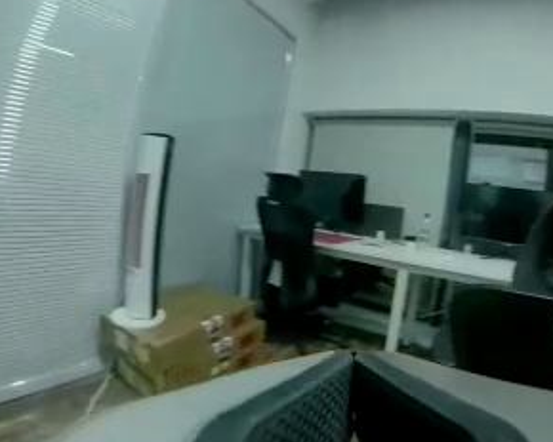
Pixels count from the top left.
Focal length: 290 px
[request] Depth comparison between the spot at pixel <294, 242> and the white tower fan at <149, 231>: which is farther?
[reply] spot at pixel <294, 242>
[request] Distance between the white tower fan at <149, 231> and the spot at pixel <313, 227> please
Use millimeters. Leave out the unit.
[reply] 822
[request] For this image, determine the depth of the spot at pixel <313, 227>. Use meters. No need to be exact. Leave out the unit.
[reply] 1.58
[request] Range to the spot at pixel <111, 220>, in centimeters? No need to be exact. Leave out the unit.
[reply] 140
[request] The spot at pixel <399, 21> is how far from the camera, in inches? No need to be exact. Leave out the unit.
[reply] 76
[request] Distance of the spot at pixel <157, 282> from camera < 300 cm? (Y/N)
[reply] Y
